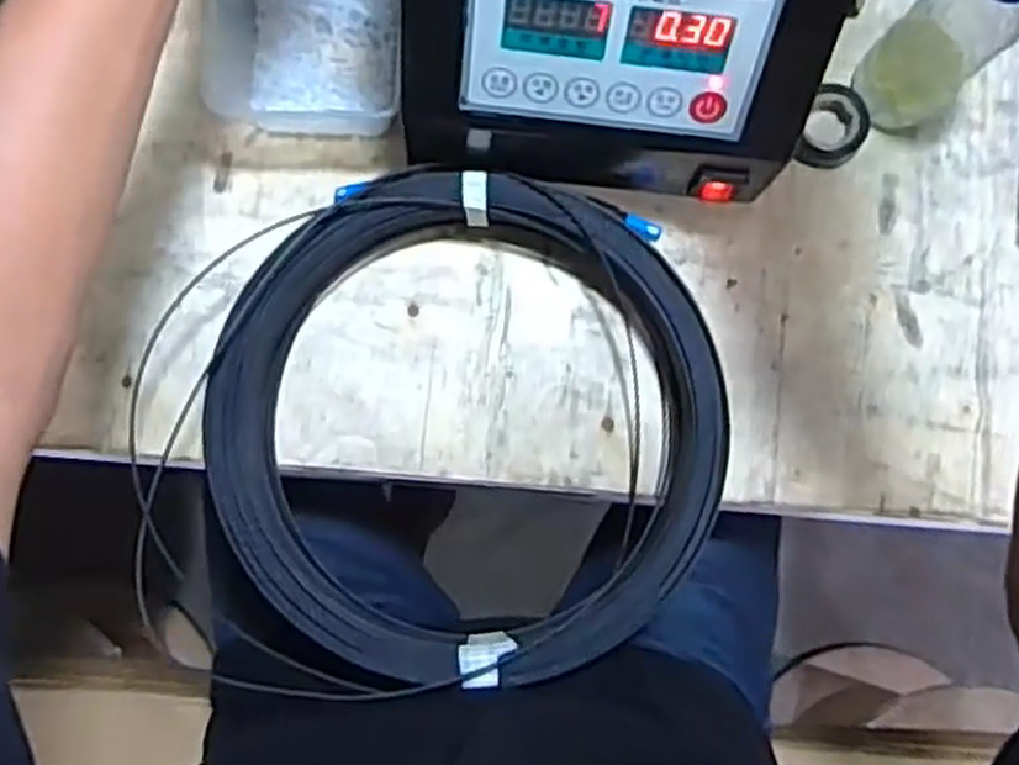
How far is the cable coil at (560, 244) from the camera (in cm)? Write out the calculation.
Opposite edges: (202, 426), (728, 426)
Real size ≈ 31.8 cm
Size in pixels = 728 - 202 = 526 px
Focal length ≈ 990 px
Depth = focal length × real size / size in pixels = 990 × 31.8 / 526 = 59.9 cm
